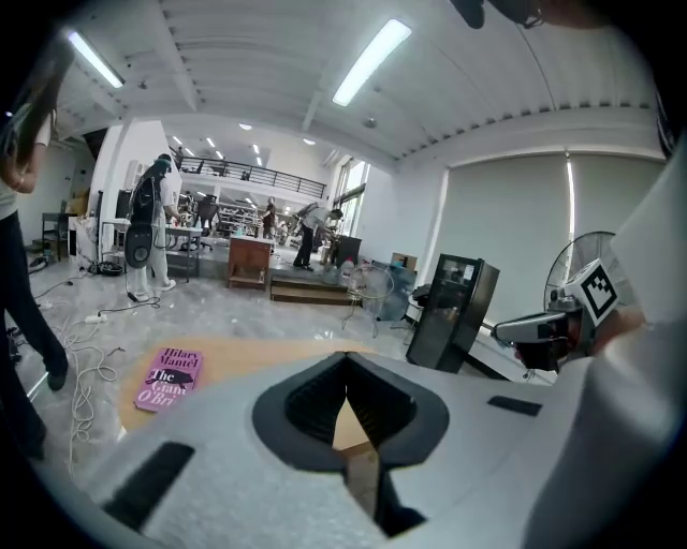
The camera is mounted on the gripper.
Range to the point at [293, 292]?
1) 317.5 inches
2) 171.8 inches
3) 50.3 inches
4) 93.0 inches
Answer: 4
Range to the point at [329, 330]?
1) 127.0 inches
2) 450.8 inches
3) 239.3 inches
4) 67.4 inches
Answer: 4
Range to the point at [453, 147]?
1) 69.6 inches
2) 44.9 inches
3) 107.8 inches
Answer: 1
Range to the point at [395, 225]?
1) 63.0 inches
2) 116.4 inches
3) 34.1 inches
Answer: 2
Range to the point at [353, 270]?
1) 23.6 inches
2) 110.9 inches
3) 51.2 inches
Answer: 2
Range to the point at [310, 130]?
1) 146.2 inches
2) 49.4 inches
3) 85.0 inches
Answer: 3
